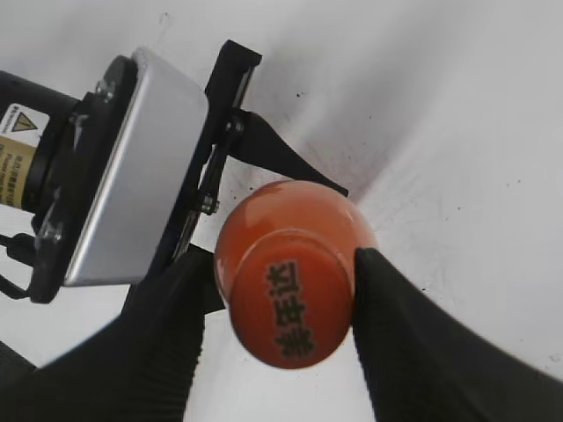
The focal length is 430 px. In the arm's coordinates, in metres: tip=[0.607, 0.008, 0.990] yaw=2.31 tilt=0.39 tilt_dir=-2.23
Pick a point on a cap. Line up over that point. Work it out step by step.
Cap: at (290, 300)
Spot straight below the gripper: (279, 285)
Gap right in the picture ≈ 0.003 m
Gap up in the picture ≈ 0.002 m
Picture right, in the arm's axes = (cos(yaw), sin(yaw)) = (cos(2.31), sin(2.31)) = (-0.674, 0.739)
Picture up, in the arm's axes = (-sin(yaw), cos(yaw)) = (-0.739, -0.674)
Move = gap right × picture right + gap up × picture up = 0.003 × (-0.674, 0.739) + 0.002 × (-0.739, -0.674) = (-0.004, 0.001) m
Target = tip + move = (0.607, 0.008) + (-0.004, 0.001) = (0.603, 0.009) m
Distance to move = √((-0.004)² + 0.001²) = 0.004 m
Lined up before the move (within 0.02 m)? 0.004 < 0.02, so yes
